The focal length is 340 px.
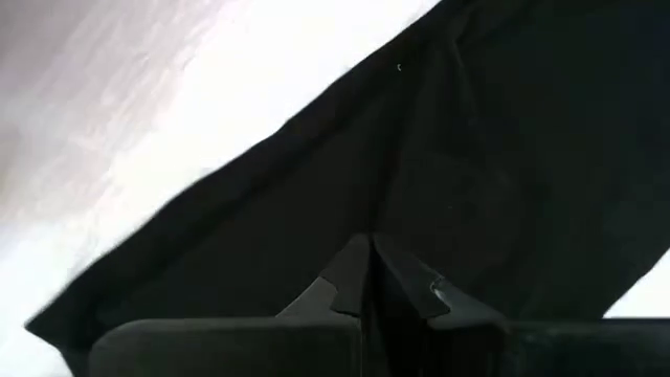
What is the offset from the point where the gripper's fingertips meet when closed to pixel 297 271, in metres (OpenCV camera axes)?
(-0.036, 0.032, 0.108)

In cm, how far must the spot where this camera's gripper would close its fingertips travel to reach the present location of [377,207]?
12.2

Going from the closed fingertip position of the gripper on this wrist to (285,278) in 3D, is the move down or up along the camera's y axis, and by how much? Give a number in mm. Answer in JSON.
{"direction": "down", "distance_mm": 36}

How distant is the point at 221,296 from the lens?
0.215m

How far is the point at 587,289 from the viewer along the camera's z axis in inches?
9.45

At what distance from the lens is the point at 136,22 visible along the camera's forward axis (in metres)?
0.220

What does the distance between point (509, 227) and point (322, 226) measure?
132mm

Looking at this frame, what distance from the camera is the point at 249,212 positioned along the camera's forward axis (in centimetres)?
21.8

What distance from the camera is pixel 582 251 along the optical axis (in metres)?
0.240

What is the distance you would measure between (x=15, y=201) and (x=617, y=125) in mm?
405

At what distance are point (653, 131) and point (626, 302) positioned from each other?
0.123 m

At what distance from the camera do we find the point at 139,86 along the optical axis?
0.721 ft

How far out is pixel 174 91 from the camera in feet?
0.726

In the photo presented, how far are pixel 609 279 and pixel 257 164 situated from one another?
0.859 feet

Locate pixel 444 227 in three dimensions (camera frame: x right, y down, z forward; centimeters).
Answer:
(7.3, 2.5, 23.4)

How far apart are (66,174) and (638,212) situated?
394mm

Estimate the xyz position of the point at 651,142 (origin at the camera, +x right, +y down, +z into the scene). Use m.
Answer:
(0.221, -0.035, 0.237)

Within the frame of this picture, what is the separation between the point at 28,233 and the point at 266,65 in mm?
186

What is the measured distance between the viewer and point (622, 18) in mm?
235

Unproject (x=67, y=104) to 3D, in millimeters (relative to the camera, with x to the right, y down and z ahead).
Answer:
(-175, -57, 216)

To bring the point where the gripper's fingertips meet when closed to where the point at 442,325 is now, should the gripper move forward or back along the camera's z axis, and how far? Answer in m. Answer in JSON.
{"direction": "back", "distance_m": 0.056}

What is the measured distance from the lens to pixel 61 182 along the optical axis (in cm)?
21.5
